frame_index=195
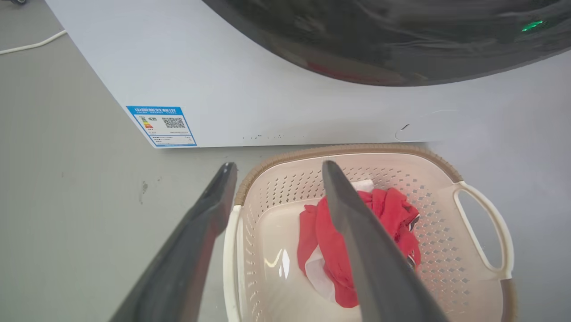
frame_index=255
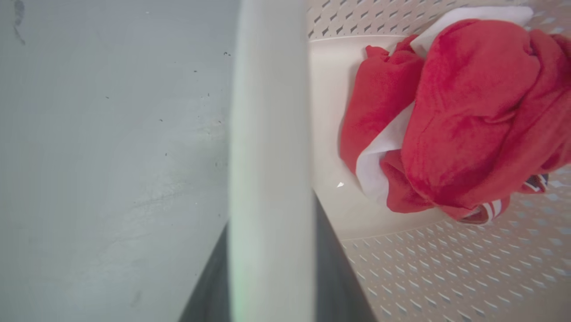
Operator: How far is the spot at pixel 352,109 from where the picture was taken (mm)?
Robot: 206 mm.
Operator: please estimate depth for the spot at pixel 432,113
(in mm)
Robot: 151 mm.
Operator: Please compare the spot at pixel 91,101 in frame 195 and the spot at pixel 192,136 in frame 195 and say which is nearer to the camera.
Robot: The spot at pixel 192,136 in frame 195.
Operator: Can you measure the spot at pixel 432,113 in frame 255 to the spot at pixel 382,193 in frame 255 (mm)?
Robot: 95 mm.
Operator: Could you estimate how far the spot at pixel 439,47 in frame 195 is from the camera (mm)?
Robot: 216 mm.
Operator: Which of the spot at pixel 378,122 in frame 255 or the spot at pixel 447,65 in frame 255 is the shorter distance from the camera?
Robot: The spot at pixel 447,65 in frame 255.
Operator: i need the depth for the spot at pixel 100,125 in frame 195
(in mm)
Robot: 452 mm.
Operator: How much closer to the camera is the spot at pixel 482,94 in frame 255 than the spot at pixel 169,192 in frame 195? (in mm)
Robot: 253 mm.
